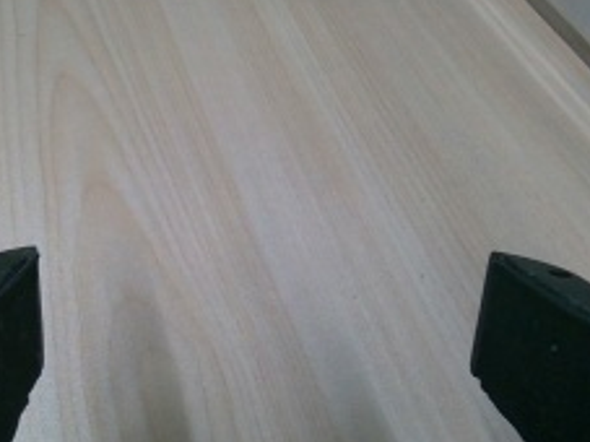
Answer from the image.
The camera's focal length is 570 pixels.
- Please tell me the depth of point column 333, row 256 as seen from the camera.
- Roughly 149 millimeters from the viewpoint.
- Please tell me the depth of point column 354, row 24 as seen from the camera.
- Roughly 194 millimeters from the viewpoint.
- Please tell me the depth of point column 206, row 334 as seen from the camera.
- Roughly 133 millimeters from the viewpoint.
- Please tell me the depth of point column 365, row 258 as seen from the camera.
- Roughly 149 millimeters from the viewpoint.
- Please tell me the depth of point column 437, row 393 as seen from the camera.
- Roughly 133 millimeters from the viewpoint.
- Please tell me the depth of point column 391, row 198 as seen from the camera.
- Roughly 160 millimeters from the viewpoint.
